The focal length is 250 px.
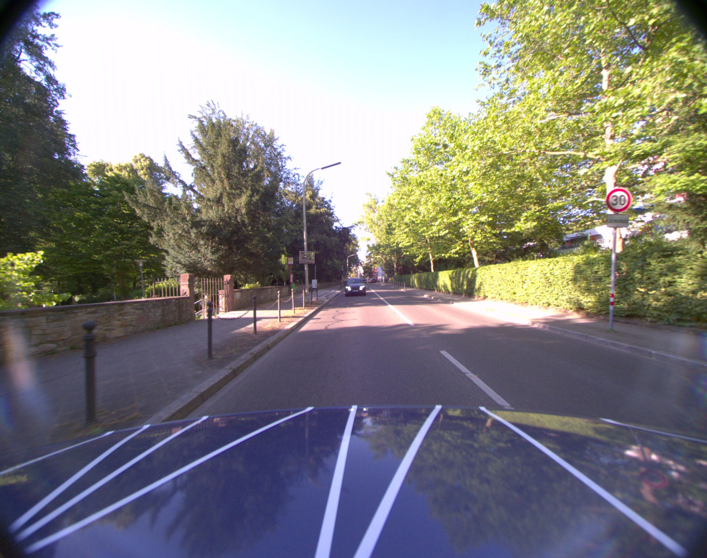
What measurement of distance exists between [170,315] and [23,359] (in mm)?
3164

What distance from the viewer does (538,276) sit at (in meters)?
10.1

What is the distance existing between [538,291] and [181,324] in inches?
520

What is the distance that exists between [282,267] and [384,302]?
1103 centimetres

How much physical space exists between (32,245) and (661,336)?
30819mm

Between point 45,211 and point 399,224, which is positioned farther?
point 399,224

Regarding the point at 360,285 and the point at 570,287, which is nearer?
the point at 570,287

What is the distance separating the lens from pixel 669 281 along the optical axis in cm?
587

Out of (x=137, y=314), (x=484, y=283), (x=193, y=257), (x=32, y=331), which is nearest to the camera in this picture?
(x=32, y=331)

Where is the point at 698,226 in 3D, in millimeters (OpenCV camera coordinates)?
(9242, -1496, 6670)

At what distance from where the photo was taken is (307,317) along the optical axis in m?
10.5

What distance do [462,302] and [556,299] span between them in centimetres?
539

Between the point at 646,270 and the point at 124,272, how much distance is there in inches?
1100

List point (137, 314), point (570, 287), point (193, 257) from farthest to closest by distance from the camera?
point (193, 257) → point (570, 287) → point (137, 314)

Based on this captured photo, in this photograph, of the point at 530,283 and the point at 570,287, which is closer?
the point at 570,287

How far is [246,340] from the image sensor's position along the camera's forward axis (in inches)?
258

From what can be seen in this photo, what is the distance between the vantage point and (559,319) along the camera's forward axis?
835 centimetres

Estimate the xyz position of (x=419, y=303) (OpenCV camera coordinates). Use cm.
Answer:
(396, 134, 1535)

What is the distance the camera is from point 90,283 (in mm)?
50882

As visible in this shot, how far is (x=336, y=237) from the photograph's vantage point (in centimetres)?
3935

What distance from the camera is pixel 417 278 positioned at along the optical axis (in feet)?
102

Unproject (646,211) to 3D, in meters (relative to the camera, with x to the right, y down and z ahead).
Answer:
(8.65, -2.10, 7.36)

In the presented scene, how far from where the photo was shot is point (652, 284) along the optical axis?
20.2ft
